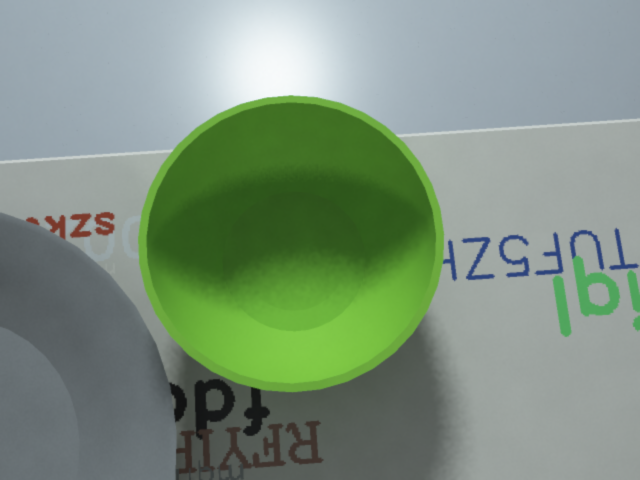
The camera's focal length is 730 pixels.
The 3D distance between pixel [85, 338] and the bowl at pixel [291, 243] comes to 9 centimeters.
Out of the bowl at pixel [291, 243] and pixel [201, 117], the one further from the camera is pixel [201, 117].
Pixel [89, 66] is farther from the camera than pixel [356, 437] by 102 centimeters.
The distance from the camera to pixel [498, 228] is 31 centimeters.
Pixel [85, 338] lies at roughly 29 centimeters from the camera.
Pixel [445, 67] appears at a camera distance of 131 centimeters.
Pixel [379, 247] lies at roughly 30 centimeters from the camera.
